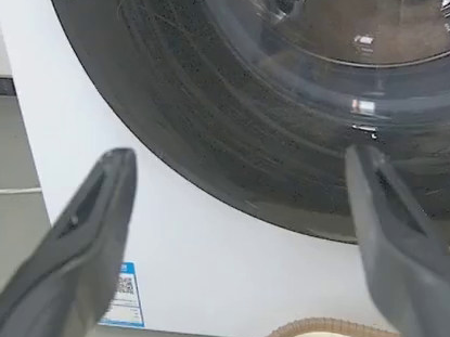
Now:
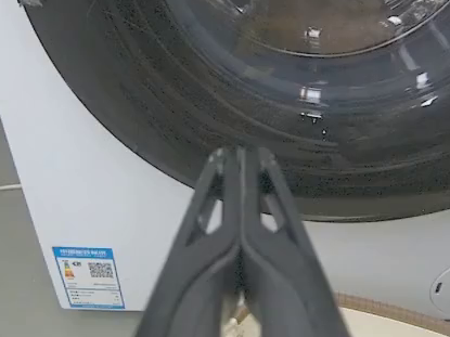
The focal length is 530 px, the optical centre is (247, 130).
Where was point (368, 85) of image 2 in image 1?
[429, 95]
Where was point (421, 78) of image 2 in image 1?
out of view
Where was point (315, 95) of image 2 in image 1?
[368, 107]
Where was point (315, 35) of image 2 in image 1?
[367, 41]
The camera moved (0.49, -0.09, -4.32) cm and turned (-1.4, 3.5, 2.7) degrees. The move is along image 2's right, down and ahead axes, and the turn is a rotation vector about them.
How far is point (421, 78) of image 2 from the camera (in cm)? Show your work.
Match in image 1: out of view, so can't triangulate
Estimated depth ≈ 46.5 cm
